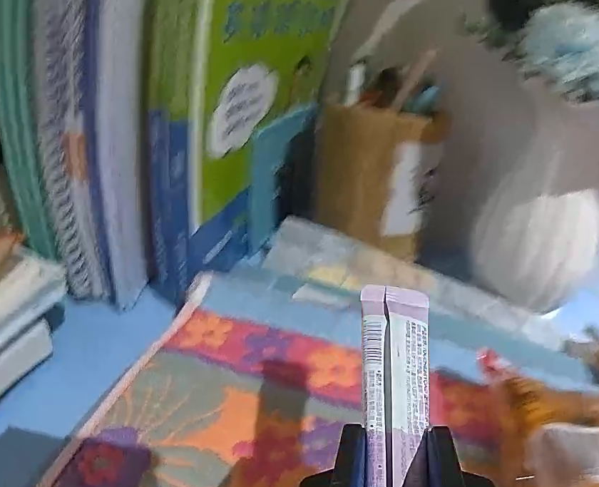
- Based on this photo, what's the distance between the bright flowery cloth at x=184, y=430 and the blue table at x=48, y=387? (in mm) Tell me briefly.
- Roughly 100 millimeters in a straight line.
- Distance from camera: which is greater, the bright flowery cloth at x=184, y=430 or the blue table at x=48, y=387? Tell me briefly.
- Probably the blue table.
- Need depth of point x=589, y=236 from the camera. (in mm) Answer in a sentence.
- I'd say 235 millimeters.
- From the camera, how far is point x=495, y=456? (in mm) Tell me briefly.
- About 173 millimeters from the camera.
